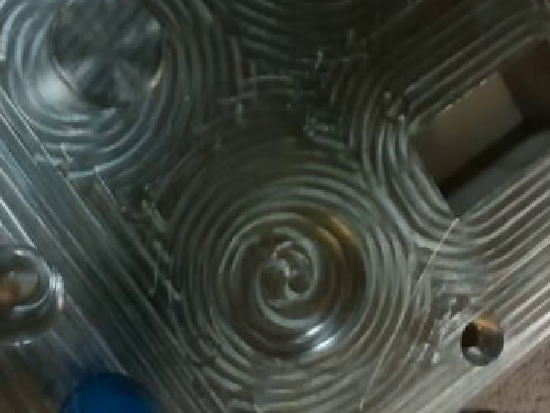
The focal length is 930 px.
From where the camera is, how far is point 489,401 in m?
0.273

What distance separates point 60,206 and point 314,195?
0.167ft

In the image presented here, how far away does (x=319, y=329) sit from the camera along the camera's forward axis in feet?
0.630

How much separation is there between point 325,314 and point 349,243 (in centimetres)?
1.6

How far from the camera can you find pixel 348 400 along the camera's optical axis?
0.195 m

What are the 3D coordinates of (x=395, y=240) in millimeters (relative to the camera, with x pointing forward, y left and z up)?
(196, -25, -7)

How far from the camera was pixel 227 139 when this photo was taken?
18.2 cm

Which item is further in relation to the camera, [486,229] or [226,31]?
[486,229]

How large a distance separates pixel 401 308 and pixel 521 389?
97 millimetres

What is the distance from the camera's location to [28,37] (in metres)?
0.169

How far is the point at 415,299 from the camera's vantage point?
0.198 metres

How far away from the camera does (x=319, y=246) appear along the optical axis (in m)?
0.191

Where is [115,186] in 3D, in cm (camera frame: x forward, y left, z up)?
(17.6, 3.0, 0.4)

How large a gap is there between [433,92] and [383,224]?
3.0 cm

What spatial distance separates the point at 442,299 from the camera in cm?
20.1

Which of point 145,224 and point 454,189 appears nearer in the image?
point 145,224

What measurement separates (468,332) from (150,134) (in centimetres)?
8.3

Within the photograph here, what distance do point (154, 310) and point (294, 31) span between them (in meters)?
0.062

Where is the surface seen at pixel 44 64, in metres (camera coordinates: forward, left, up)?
(0.169, 0.042, 0.026)

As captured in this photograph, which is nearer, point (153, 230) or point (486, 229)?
point (153, 230)

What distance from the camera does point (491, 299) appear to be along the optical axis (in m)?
0.205
